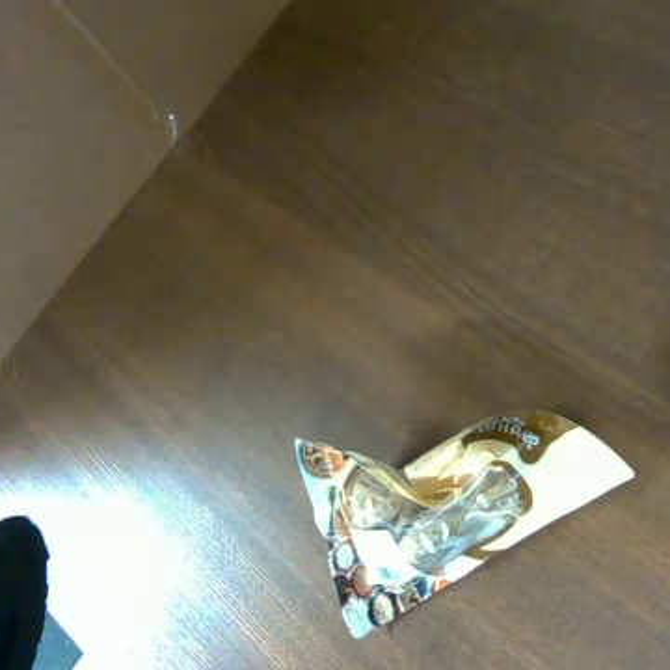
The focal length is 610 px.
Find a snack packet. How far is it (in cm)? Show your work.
Pixel: (415, 522)
Edges: (326, 539), (615, 454)
Apparent span = √((615 − 326)² + (539 − 454)²) = 301 px
True span ≈ 19.9 cm
Depth = focal length × true span / apparent span = 610 × 19.9 / 301 = 40.3 cm
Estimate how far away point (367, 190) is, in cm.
52.7
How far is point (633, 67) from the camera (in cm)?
50.5
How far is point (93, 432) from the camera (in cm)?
52.0
